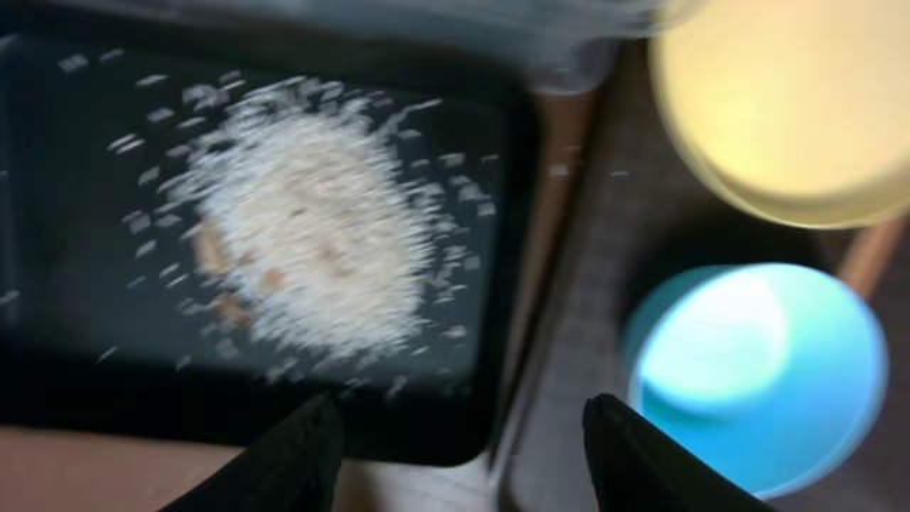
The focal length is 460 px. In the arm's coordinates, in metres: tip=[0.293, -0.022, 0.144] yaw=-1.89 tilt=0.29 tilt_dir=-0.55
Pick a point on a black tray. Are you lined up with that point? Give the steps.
Black tray: at (134, 393)
Spot straight below the gripper: (437, 269)
Error right in the image ≈ -0.164 m
Error up in the image ≈ -0.068 m
Image right, in the arm's axes = (cos(yaw), sin(yaw)) = (cos(-1.89), sin(-1.89)) = (-0.314, -0.949)
Image up, in the arm's axes = (-sin(yaw), cos(yaw)) = (0.949, -0.314)
Move = error right × image right + error up × image up = -0.164 × (-0.314, -0.949) + (-0.068) × (0.949, -0.314) = (-0.013, 0.177) m
Target = tip + move = (0.293, -0.022) + (-0.013, 0.177) = (0.280, 0.155) m
Distance to move = √((-0.013)² + 0.177²) = 0.177 m
Lined up (within 0.02 m)? 0.177 ≥ 0.02, so no
